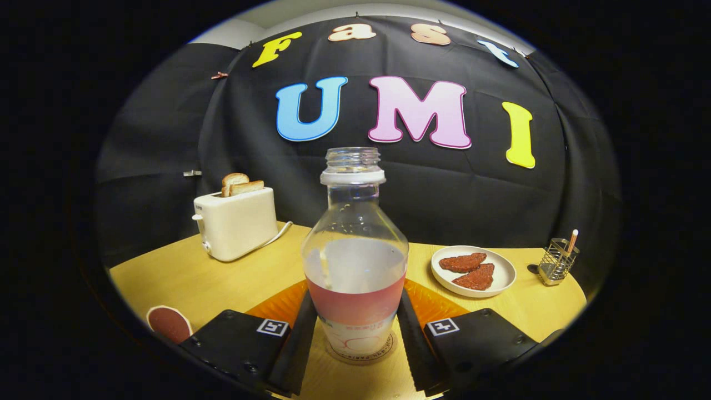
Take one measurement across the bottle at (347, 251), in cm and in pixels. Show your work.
Physical span ~ 5.8 cm
Endpoints: (301, 251), (407, 251)
Span in pixels = 407 - 301 = 106 px
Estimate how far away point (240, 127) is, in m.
0.699
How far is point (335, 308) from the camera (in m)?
0.089
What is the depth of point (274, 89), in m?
0.610
